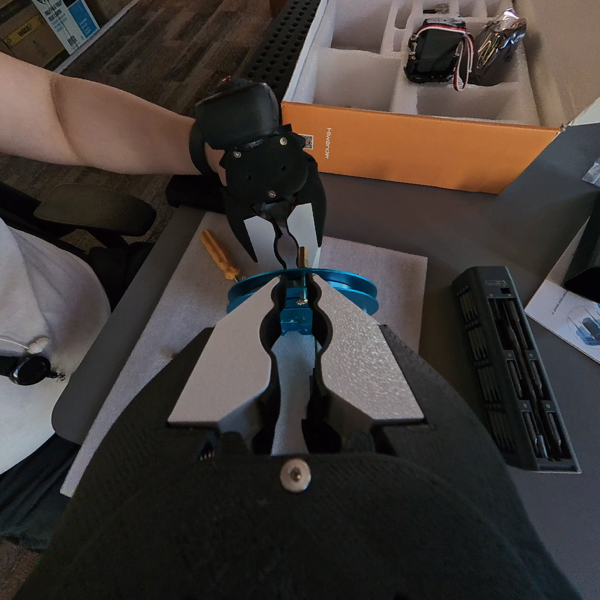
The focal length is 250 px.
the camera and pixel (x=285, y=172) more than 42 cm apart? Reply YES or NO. NO
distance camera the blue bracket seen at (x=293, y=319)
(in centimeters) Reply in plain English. The camera is separated from the blue bracket seen at (x=293, y=319) by 19.8 cm.
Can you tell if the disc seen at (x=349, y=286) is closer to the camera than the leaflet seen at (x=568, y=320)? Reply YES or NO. YES
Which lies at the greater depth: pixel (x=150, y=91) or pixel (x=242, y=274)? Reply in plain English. Between pixel (x=242, y=274) and pixel (x=150, y=91), the one that lies farther from the camera is pixel (x=150, y=91).
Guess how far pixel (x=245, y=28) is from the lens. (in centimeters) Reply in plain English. The distance between the lens and pixel (x=245, y=28) is 194.3 cm.
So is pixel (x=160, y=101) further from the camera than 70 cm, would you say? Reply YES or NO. YES
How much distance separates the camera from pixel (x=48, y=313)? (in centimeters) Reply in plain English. Pixel (x=48, y=313) is at a depth of 29.7 cm.
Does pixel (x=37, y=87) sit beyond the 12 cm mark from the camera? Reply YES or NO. YES
